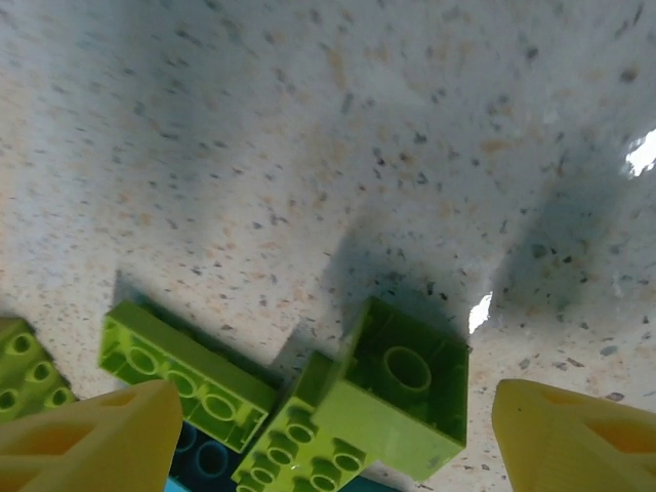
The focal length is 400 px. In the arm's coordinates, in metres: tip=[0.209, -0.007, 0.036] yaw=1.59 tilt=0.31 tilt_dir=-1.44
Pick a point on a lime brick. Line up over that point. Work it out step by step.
Lime brick: pixel (405, 395)
Going straight down, the gripper lands at: (335, 399)
Error right in the picture ≈ 0.015 m
Error up in the picture ≈ 0.000 m
Picture right, in the arm's axes = (cos(yaw), sin(yaw)) = (cos(1.59), sin(1.59)) = (-0.019, 1.000)
Picture up, in the arm's axes = (-sin(yaw), cos(yaw)) = (-1.000, -0.019)
Move = error right × picture right + error up × picture up = 0.015 × (-0.019, 1.000) + 0.000 × (-1.000, -0.019) = (0.000, 0.015) m
Target = tip + move = (0.209, -0.007) + (0.000, 0.015) = (0.209, 0.008) m
Length of the move = √(0.000² + 0.015²) = 0.015 m
Lined up already (within 0.02 m)? 0.015 < 0.02, so yes
